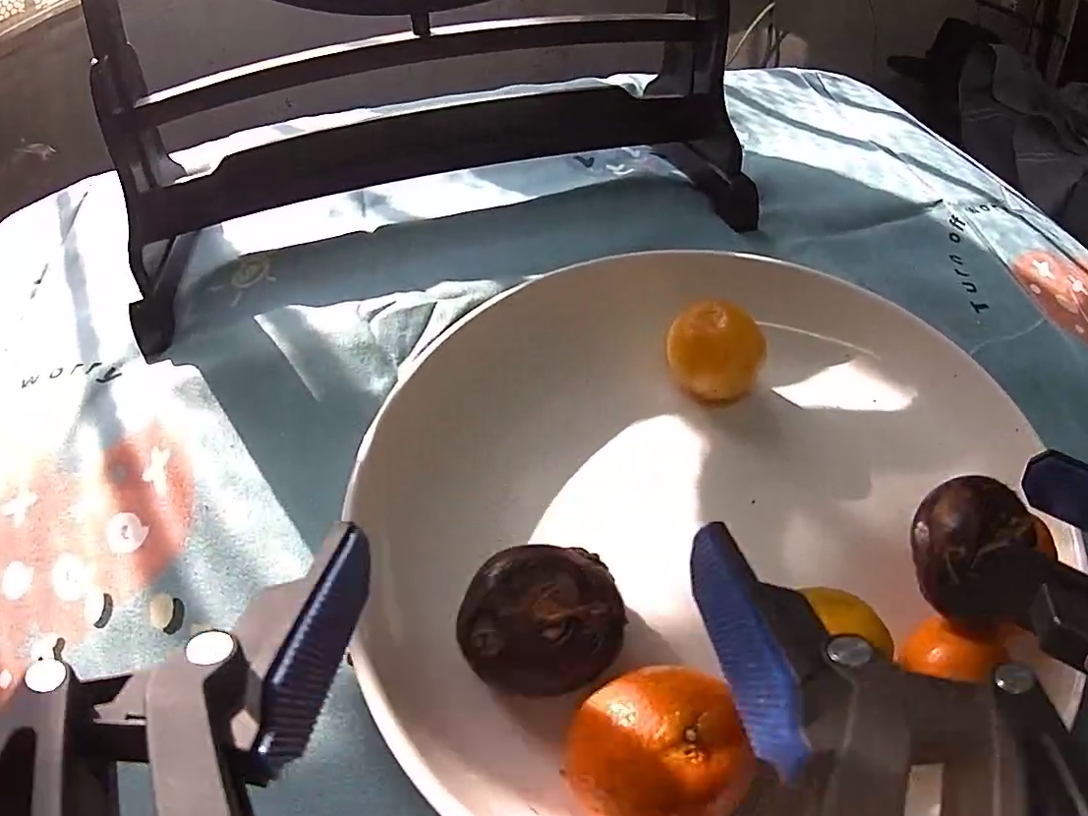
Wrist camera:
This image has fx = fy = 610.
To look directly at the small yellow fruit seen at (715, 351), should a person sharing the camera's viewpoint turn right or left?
Right
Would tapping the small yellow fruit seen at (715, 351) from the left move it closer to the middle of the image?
No
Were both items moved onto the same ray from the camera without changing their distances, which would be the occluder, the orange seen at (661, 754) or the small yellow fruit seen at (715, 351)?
The orange
